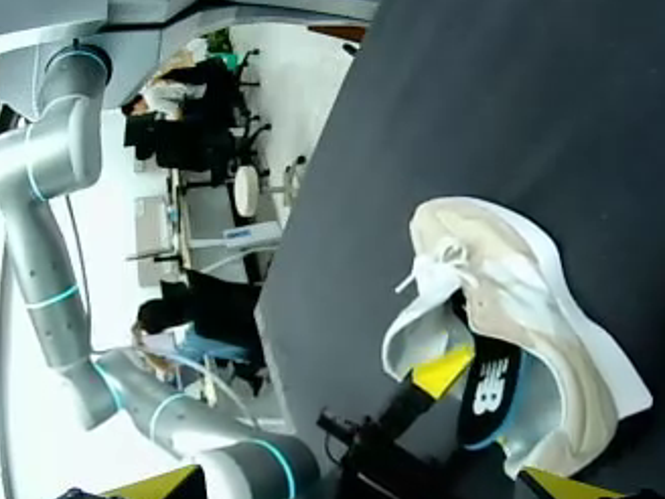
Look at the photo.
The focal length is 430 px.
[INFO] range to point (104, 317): 3213 millimeters
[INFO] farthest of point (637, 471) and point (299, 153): point (299, 153)
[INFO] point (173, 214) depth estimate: 3638 millimeters
